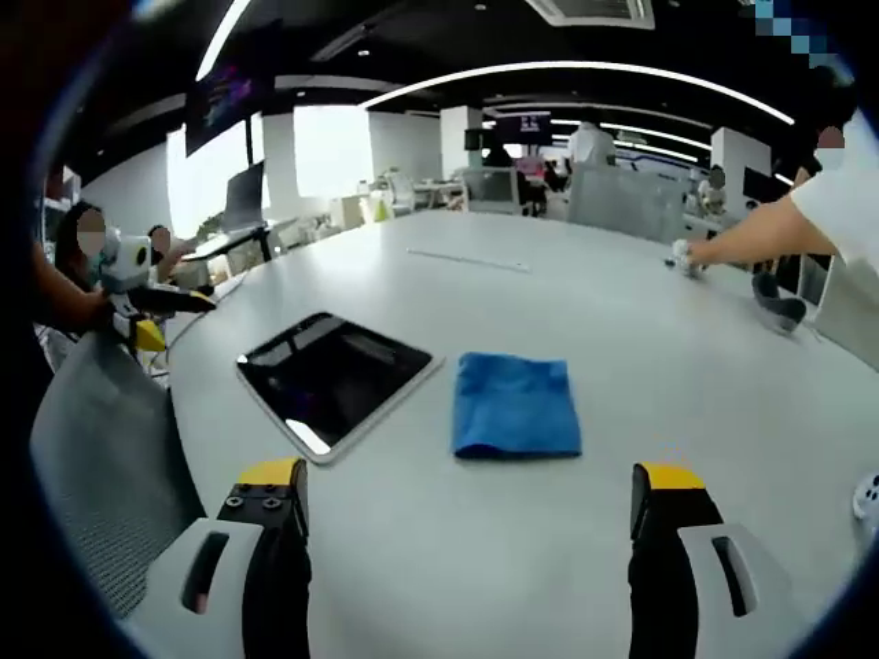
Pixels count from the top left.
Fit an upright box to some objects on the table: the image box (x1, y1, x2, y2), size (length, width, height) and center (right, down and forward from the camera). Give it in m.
- blue cloth: [452, 353, 581, 459]; [0.098, 0.093, 0.023]; [0.061, 0.062, 0.224] m

